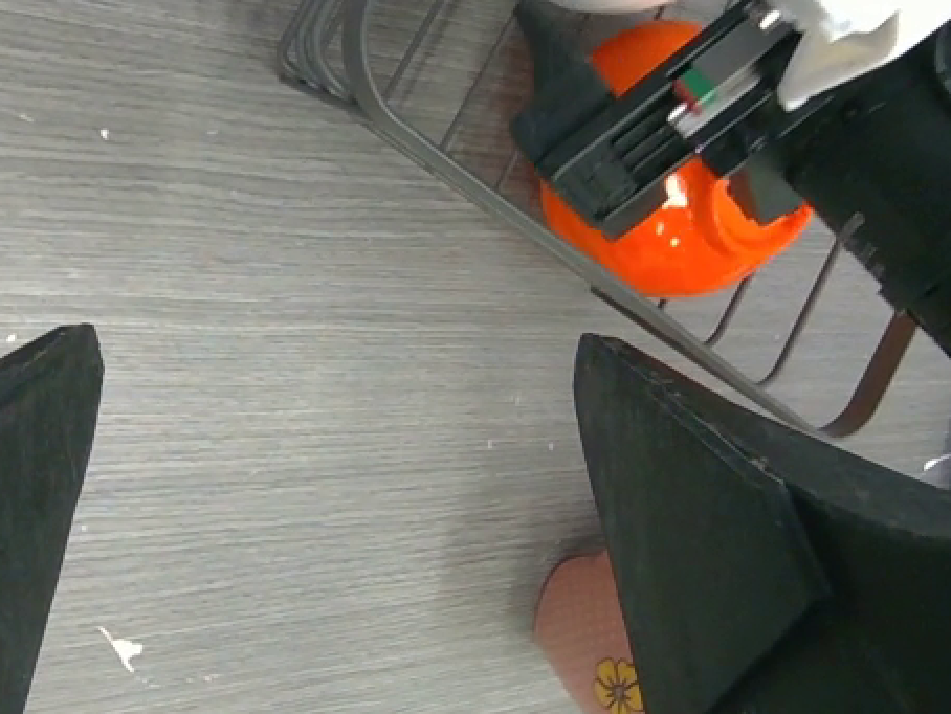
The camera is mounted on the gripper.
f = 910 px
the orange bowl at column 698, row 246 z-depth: 12.6 inches
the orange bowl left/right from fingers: Right 5.0 inches
